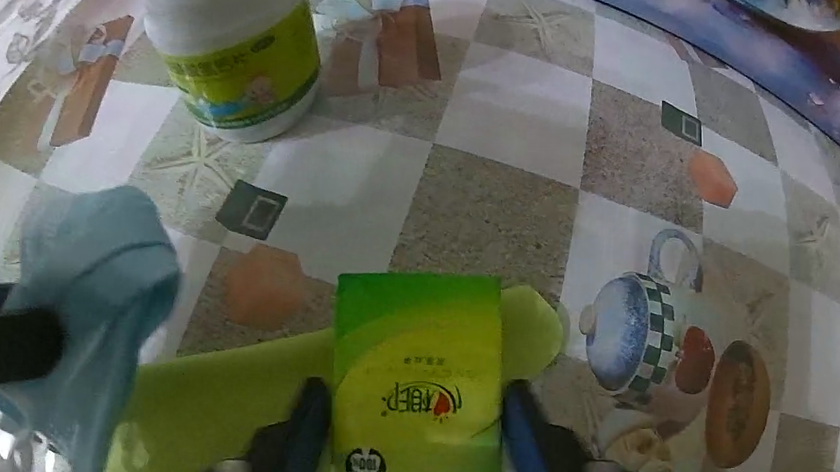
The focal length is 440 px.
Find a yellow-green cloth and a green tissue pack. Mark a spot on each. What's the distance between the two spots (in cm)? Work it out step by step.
Yellow-green cloth: at (193, 411), depth ≈ 13.0 cm
Green tissue pack: at (417, 350), depth ≈ 11.4 cm
Offset across the image ≈ 8.1 cm
Depth offset = 13.0 - 11.4 = 1.6 cm
Straight-line distance = sqrt(offset across the image^2 + depth offset^2) = sqrt(8.1^2 + 1.6^2) = 8.3 cm
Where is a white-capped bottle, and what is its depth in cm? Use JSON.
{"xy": [228, 19], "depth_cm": 10.6}
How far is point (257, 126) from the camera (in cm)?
15.4
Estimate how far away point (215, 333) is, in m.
0.141
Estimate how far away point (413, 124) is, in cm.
17.2
